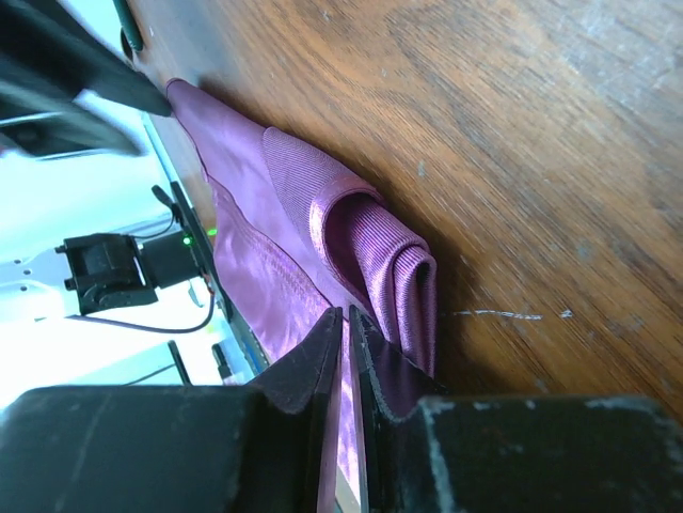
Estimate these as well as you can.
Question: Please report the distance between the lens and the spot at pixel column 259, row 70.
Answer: I'd say 158 mm.

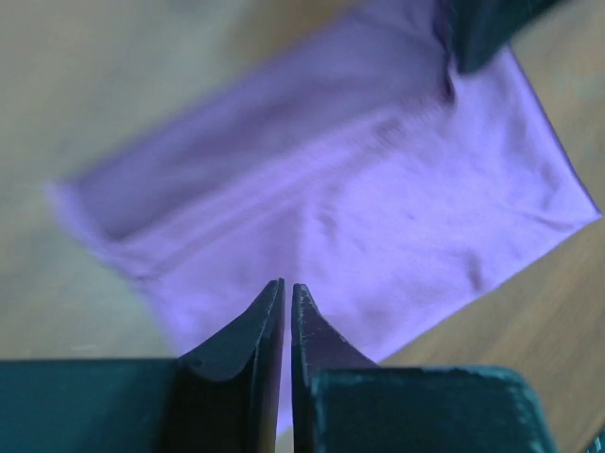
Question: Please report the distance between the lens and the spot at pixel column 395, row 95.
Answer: I'd say 203 mm.

